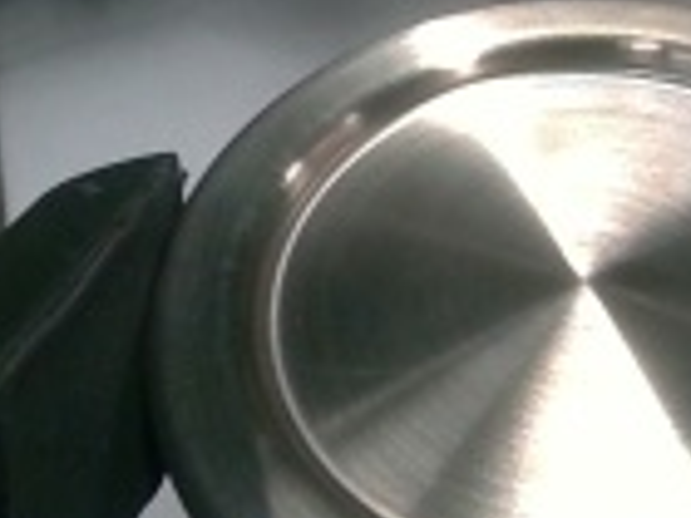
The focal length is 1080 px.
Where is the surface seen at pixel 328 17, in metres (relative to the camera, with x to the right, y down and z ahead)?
(-0.003, -0.056, 0.247)

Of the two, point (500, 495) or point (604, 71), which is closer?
point (500, 495)

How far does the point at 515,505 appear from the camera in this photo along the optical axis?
71 mm

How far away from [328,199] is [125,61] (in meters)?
0.173

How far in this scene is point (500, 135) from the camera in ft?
0.293

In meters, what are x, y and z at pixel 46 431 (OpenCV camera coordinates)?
(-0.018, 0.011, 0.071)

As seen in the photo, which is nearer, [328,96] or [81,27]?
[328,96]

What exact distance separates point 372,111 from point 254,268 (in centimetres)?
1.8

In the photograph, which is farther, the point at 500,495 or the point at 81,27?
the point at 81,27

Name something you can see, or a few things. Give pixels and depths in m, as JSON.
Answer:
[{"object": "metal lid", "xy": [589, 328], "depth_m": 0.078}]

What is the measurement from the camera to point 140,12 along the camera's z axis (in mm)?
258

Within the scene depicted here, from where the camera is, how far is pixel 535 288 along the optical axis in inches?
3.18

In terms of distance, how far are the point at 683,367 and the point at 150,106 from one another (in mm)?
181

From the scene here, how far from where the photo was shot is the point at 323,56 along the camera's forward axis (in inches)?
9.44

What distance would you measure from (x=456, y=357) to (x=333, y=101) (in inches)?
1.04

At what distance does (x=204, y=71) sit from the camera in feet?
0.797

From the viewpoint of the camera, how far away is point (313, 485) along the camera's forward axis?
0.074 m

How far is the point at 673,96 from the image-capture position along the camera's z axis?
0.089m
